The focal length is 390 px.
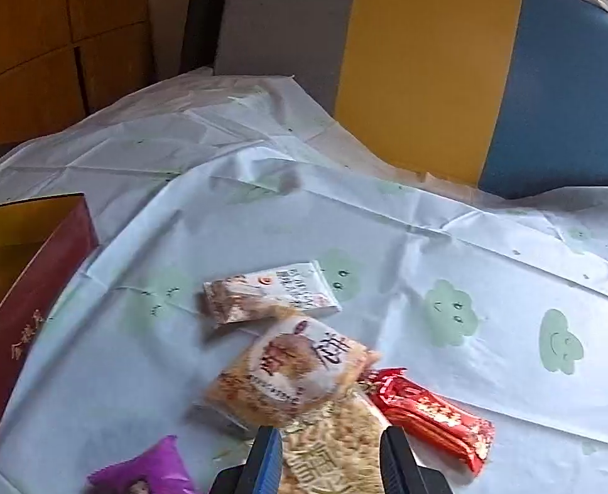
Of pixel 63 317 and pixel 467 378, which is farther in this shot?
pixel 63 317

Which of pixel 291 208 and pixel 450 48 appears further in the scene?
pixel 450 48

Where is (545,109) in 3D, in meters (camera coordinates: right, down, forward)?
(0.517, -0.339, 0.703)

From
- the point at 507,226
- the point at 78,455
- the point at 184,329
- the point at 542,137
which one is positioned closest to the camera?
the point at 78,455

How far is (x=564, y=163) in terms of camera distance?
2.374ft

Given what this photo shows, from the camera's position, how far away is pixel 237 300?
24.7 cm

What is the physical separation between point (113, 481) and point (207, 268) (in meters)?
0.179

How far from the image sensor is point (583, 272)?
1.049 feet

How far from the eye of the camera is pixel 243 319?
0.248 m

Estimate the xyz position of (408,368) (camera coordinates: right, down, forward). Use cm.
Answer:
(6.7, 7.7, 23.3)

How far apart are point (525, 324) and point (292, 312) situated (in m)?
0.185

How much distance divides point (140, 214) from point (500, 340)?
331 mm

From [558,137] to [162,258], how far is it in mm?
835

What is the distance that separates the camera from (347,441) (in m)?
0.157

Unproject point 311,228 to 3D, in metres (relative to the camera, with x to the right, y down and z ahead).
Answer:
(0.007, -0.017, 0.341)

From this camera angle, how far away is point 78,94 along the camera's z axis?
3.565 feet

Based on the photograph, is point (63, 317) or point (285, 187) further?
point (285, 187)

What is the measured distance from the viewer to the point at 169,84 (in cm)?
87.4

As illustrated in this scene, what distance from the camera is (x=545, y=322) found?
268mm

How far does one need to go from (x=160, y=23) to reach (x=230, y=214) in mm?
1378

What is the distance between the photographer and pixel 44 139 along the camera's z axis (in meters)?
0.646

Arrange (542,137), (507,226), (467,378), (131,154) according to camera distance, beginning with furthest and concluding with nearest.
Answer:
(542,137) > (131,154) > (507,226) > (467,378)

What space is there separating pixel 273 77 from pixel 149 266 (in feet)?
2.302
